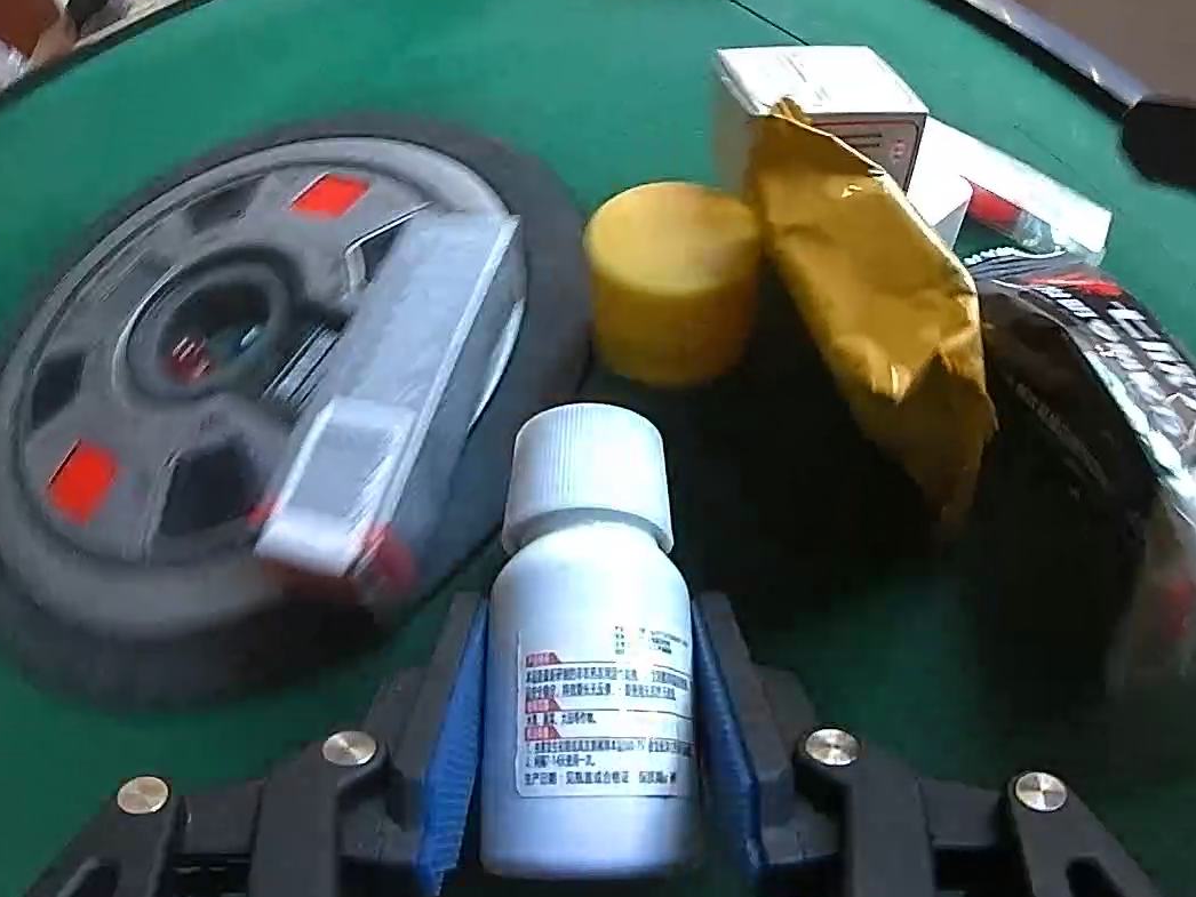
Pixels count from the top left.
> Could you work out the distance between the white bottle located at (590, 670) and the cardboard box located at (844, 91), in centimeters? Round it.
around 14 cm
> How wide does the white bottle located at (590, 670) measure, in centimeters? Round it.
around 3 cm
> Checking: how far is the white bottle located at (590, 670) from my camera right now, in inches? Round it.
around 4 in
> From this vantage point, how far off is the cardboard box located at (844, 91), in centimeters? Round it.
around 15 cm
